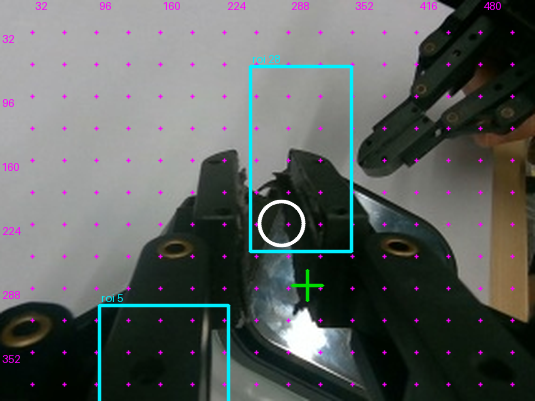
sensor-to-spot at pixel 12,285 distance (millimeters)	177
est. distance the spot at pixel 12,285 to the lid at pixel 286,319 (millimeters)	132
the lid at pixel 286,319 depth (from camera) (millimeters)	125
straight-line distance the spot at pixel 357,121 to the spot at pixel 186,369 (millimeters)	282
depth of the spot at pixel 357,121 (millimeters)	309
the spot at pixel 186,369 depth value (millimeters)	49
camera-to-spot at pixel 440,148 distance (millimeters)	323
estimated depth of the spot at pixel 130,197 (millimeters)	217
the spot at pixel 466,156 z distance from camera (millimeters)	328
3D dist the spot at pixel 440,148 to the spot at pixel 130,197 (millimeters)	235
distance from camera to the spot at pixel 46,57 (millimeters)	242
